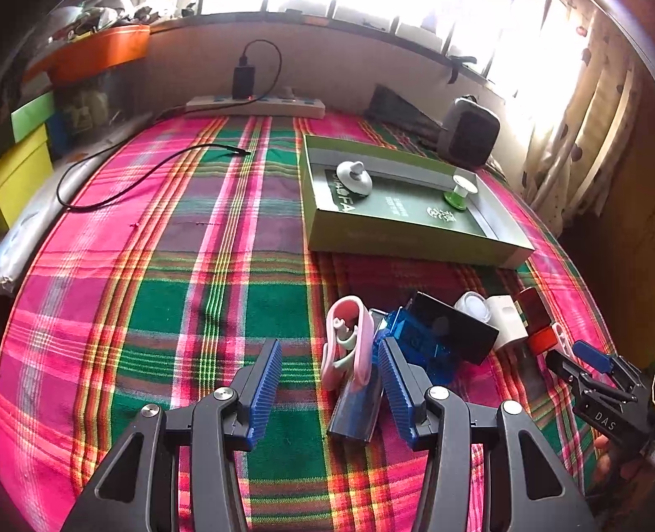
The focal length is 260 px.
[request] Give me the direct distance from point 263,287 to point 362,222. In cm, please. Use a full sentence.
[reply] The estimated distance from point 362,222 to point 263,287 is 7.6 centimetres.
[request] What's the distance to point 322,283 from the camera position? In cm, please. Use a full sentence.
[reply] The depth of point 322,283 is 16.7 centimetres.
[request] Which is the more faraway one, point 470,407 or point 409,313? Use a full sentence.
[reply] Between point 409,313 and point 470,407, the one that lies farther from the camera is point 409,313.
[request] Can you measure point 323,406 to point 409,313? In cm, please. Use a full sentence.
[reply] The straight-line distance between point 323,406 and point 409,313 is 7.2 centimetres.
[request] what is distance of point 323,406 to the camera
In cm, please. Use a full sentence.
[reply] The distance between the lens and point 323,406 is 11.6 centimetres.
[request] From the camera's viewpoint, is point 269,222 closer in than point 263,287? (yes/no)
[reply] no
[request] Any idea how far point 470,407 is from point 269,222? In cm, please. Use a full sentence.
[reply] Point 269,222 lies at a distance from point 470,407 of about 18.0 centimetres.
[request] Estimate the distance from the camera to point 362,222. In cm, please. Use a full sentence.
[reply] Judging by eye, point 362,222 is 16.5 centimetres from the camera.
